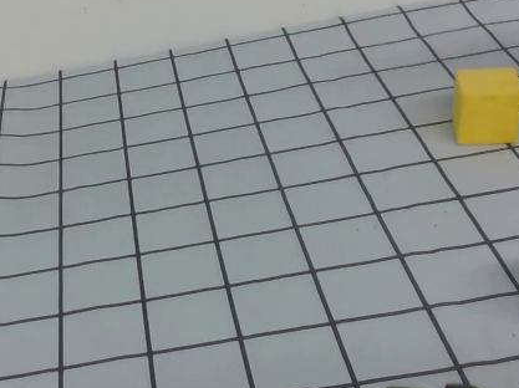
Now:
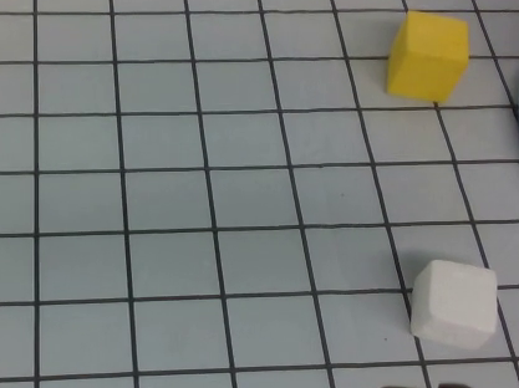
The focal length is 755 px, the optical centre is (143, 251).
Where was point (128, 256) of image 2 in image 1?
[233, 304]
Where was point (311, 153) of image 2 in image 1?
[396, 199]
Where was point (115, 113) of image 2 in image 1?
[203, 202]
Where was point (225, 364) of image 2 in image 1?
[347, 380]
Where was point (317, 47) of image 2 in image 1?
[382, 125]
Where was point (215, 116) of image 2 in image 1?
[297, 188]
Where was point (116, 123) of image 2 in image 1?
[205, 209]
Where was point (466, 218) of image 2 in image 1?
out of view
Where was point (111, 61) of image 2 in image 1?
[194, 167]
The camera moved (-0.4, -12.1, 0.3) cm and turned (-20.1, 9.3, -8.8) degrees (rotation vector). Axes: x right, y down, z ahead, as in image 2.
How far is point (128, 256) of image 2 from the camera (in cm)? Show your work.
Match in image 1: (233, 304)
Lens distortion: small
Corrected for the turn = (233, 304) rotated by (20.1, -9.3, 8.8) degrees = (122, 38)
Shift in y = 38 − 256 = -218 px
Pixels from centre = 38 − 251 = -213 px
Depth = (focal length × move down − pixels from centre × move ahead) / shift = (755 × (-12.1) − (-213) × 0.3) / (-218) = (-9135.5 − (-63.9)) / (-218) = -9071.6 / (-218) = 41.6 cm
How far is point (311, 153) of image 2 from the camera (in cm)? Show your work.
Match in image 1: (396, 199)
Lens distortion: small
Corrected for the turn = (396, 199) rotated by (20.1, -9.3, 8.8) degrees = (306, -43)
Shift in y = -43 − 153 = -196 px
Pixels from centre = -43 − 251 = -294 px
Depth = (focal length × move down − pixels from centre × move ahead) / shift = (755 × (-12.1) − (-294) × 0.3) / (-196) = (-9135.5 − (-88.2)) / (-196) = -9047.3 / (-196) = 46.2 cm
